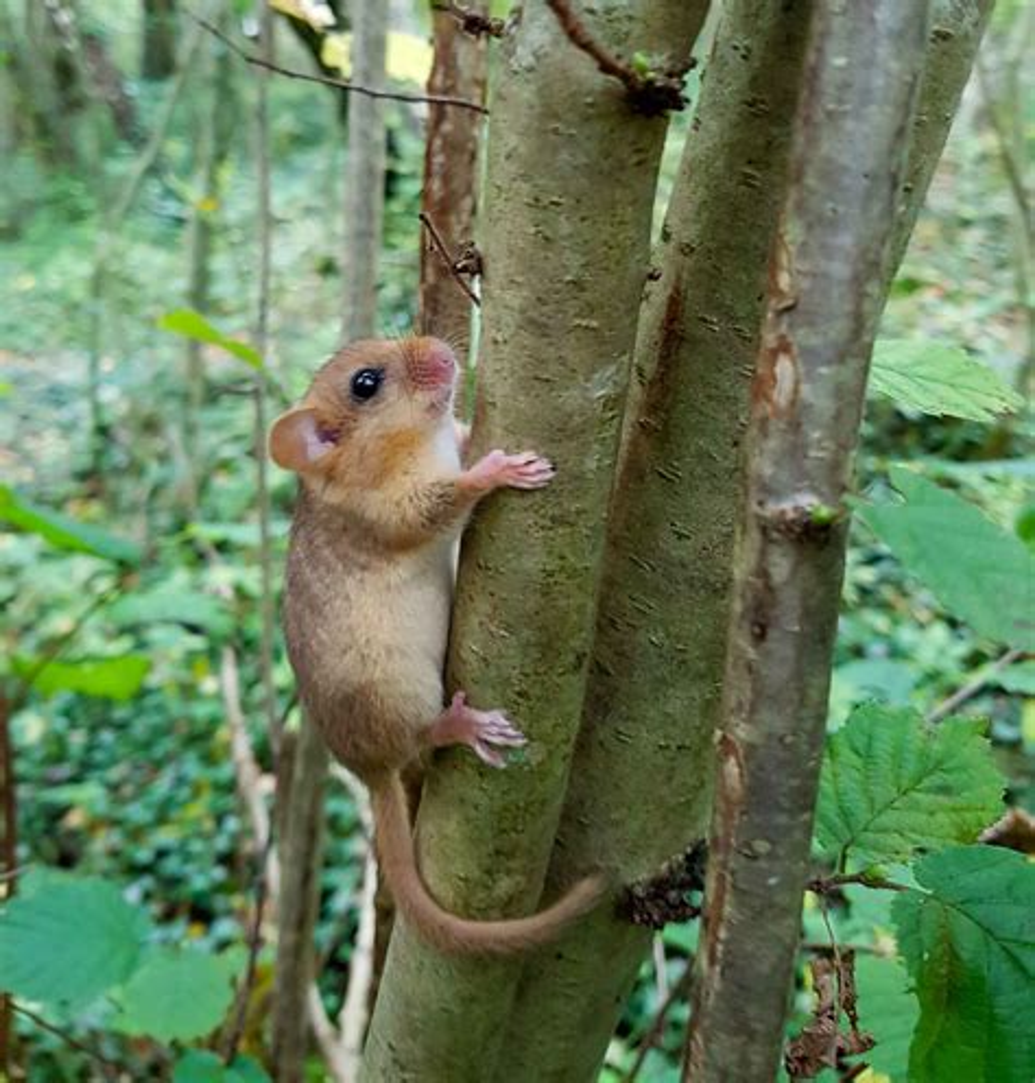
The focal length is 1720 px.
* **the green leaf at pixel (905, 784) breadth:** 3.2 cm
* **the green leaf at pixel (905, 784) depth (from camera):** 30.3 cm
